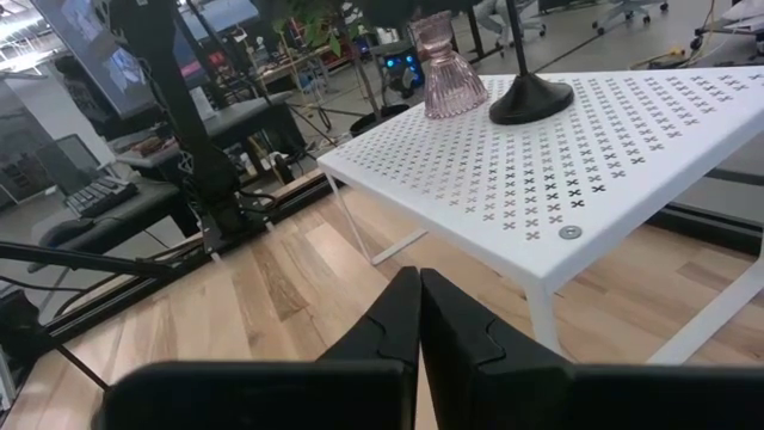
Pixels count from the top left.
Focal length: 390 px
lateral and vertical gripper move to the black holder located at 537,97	Right 11.4 centimeters / up 3.7 centimeters
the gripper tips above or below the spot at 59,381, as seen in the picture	Above
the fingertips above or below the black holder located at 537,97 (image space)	Below
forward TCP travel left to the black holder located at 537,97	23.2 centimeters
